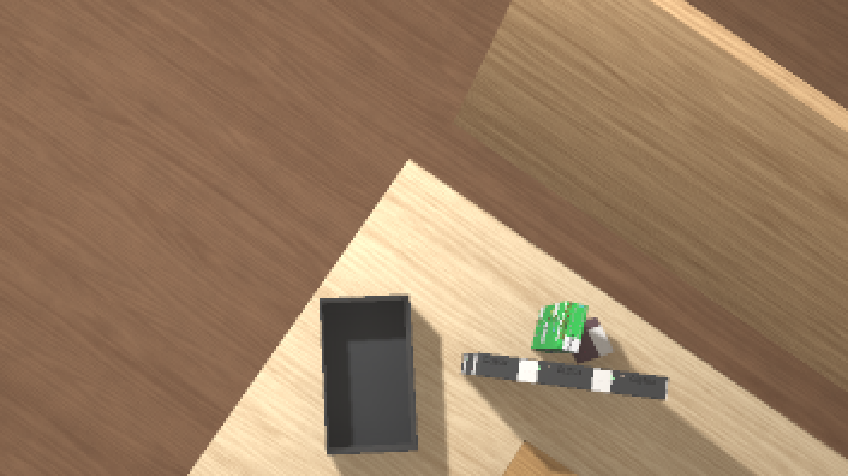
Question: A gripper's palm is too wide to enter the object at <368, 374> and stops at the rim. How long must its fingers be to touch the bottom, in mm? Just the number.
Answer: 69

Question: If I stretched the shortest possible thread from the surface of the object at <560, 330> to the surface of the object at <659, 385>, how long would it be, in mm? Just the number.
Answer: 13

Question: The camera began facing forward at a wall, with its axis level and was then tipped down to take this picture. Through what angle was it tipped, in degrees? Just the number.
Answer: 81

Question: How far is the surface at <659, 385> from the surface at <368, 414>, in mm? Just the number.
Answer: 330

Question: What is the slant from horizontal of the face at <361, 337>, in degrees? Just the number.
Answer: 0

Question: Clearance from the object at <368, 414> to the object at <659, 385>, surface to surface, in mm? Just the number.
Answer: 61

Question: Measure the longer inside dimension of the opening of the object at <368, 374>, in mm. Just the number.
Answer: 169

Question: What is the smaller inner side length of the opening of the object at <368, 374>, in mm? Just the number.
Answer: 98

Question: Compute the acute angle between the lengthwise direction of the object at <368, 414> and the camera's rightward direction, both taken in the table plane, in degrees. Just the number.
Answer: 87

